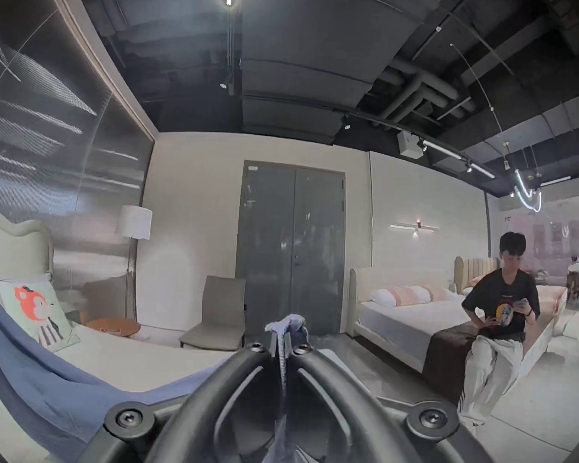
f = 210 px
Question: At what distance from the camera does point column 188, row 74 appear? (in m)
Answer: 2.45 meters

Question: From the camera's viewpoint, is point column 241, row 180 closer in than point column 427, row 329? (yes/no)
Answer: no

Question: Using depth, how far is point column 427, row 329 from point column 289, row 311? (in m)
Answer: 1.71 meters

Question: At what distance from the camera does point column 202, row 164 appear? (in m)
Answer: 2.62 meters

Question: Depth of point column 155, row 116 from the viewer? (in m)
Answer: 2.59 meters

